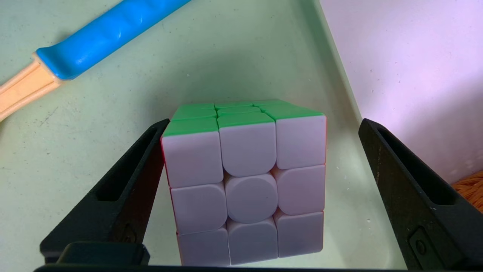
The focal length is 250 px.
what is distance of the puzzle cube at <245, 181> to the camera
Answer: It's roughly 8.7 centimeters from the lens.
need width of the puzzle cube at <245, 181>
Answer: I'd put it at 1.9 centimeters.
